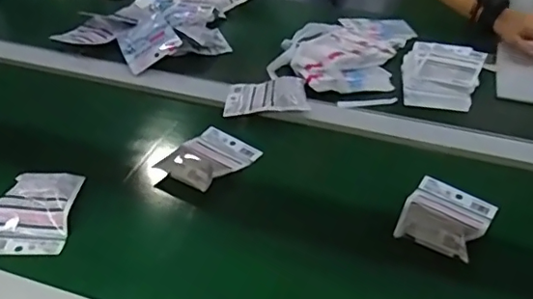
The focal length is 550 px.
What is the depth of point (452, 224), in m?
0.66
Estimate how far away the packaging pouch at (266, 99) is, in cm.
87.6
